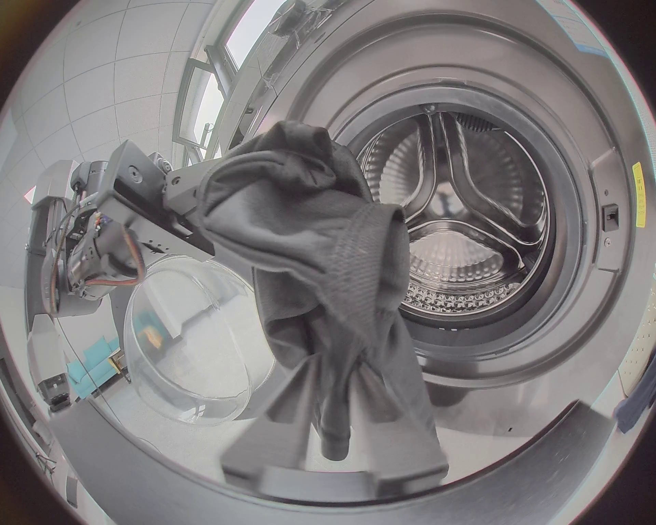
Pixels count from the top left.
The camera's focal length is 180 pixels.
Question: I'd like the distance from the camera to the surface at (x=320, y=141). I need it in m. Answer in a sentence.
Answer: Measured from the camera, the surface at (x=320, y=141) is 0.08 metres away.

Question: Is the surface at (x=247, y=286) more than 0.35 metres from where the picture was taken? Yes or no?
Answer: no

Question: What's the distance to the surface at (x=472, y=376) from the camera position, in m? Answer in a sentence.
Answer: In this image, the depth of the surface at (x=472, y=376) is roughly 0.19 metres.

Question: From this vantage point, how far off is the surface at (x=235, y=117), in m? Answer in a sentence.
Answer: Relative to the camera, the surface at (x=235, y=117) sits at a depth of 0.23 metres.

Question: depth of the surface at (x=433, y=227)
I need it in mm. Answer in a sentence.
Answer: Measured from the camera, the surface at (x=433, y=227) is 408 millimetres away.

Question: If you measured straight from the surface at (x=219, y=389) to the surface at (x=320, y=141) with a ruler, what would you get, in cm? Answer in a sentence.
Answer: The straight-line distance between the surface at (x=219, y=389) and the surface at (x=320, y=141) is 38 centimetres.

